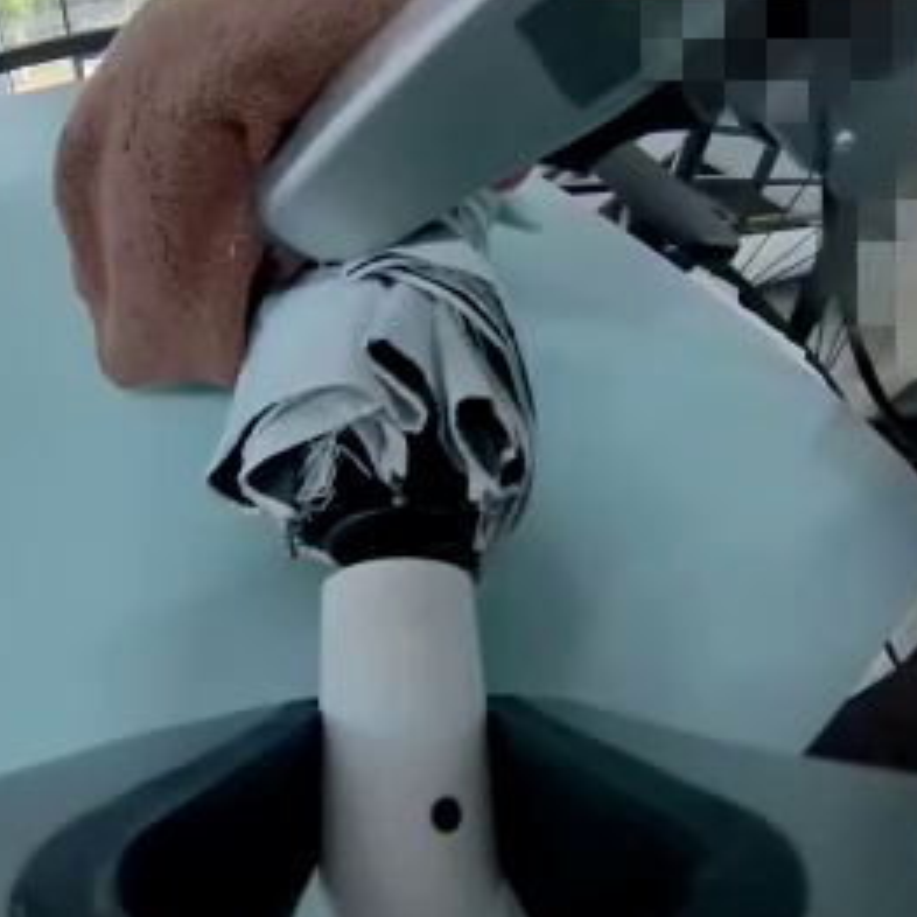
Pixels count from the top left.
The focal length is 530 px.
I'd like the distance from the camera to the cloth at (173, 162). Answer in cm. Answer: It's about 9.1cm away.
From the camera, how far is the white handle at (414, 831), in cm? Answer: The camera is 7.7cm from the white handle at (414, 831).
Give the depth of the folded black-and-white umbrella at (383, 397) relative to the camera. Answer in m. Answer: Looks like 0.098m.
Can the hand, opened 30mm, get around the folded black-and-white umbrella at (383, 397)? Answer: no
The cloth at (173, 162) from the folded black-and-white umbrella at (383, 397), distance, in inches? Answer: Close to 2.4in.
